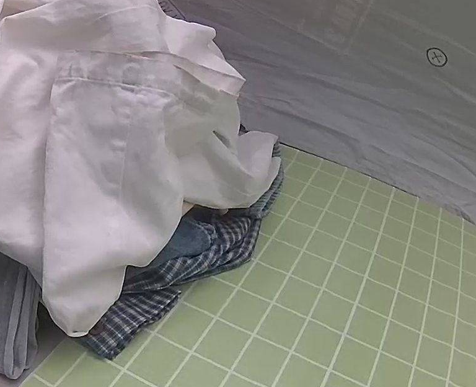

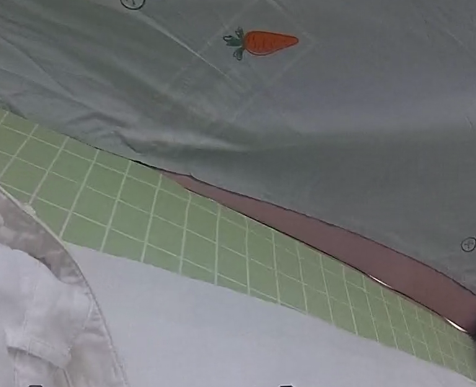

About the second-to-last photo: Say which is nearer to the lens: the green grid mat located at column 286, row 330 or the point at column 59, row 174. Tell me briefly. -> The closer one is the point at column 59, row 174.
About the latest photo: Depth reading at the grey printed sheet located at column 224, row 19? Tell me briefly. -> Around 471 mm.
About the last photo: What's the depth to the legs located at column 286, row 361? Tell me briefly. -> Roughly 385 mm.
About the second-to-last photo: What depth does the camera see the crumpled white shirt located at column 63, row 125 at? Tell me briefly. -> I'd estimate 335 mm.
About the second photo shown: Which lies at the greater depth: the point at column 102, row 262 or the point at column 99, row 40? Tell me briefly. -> The point at column 99, row 40 is the more distant one.
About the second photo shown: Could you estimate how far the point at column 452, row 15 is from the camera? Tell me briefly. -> Maybe 449 mm.
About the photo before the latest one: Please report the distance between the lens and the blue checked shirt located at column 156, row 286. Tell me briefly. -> The depth is 403 mm.
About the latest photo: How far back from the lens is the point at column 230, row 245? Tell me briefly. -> That's 511 mm.
